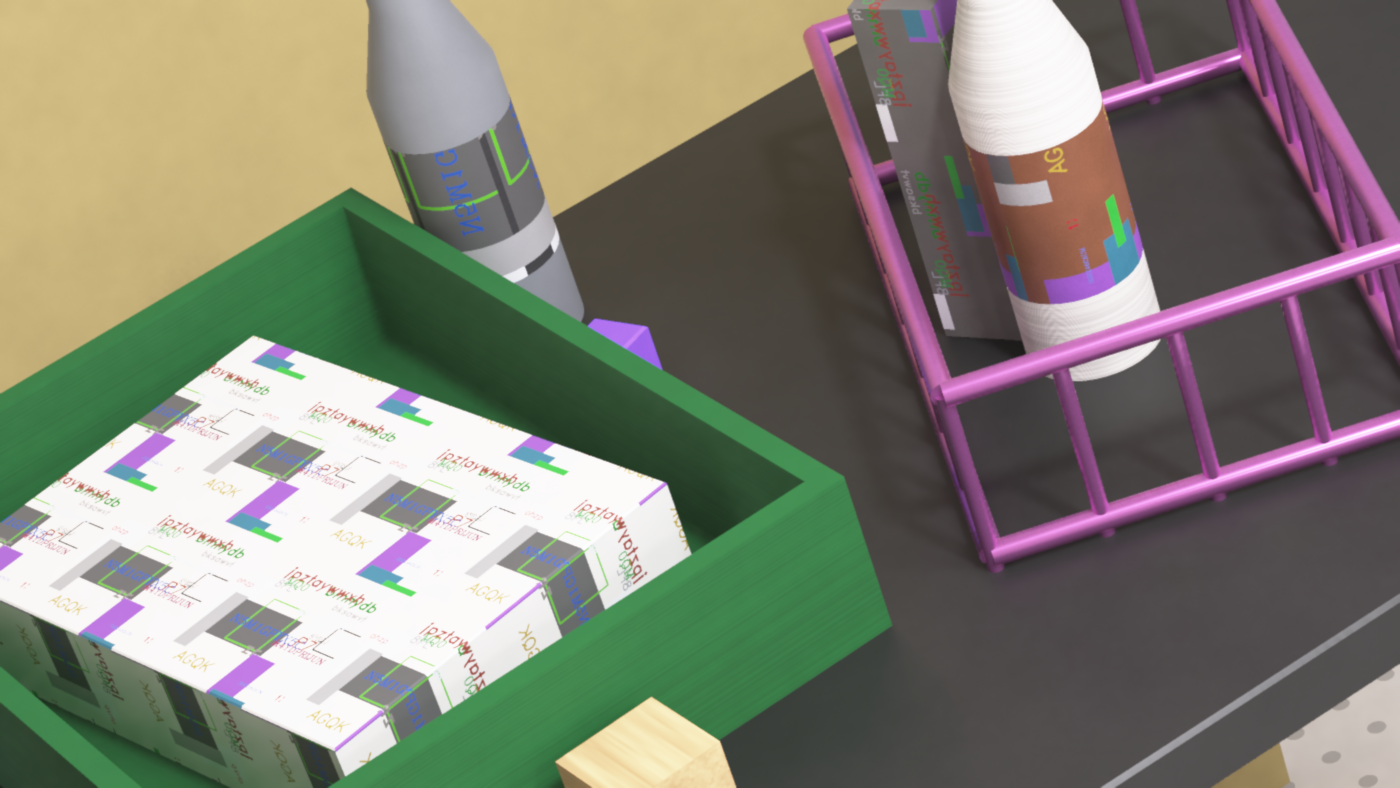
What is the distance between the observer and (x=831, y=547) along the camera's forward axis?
6.014 ft

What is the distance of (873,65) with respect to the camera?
195.3 cm

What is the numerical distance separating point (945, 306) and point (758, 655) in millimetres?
249

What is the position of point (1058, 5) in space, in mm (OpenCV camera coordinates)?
(173, -188, 2247)

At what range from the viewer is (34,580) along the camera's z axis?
1.961m

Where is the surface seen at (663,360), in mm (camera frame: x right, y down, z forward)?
(-16, -15, 2080)

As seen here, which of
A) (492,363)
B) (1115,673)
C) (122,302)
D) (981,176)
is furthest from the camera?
(122,302)

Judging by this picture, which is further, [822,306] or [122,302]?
[122,302]

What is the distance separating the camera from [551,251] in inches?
82.79

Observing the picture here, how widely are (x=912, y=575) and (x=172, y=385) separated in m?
0.398

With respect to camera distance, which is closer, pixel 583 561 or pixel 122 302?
pixel 583 561

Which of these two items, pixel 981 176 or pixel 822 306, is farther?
pixel 822 306

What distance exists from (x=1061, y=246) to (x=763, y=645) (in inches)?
9.00

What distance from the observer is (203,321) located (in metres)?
2.102

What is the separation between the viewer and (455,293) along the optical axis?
205.6 cm

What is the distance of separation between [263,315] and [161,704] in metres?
0.276

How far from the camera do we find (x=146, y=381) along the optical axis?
6.874 ft

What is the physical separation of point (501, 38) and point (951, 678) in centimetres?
80.2

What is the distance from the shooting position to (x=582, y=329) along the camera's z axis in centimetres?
197.3

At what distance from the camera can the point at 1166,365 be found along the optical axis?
196.3 centimetres

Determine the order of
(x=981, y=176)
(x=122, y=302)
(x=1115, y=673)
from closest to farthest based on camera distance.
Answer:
(x=1115, y=673) < (x=981, y=176) < (x=122, y=302)

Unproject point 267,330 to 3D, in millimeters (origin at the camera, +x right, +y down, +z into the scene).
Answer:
(-198, -29, 2122)

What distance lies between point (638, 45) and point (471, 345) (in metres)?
0.541
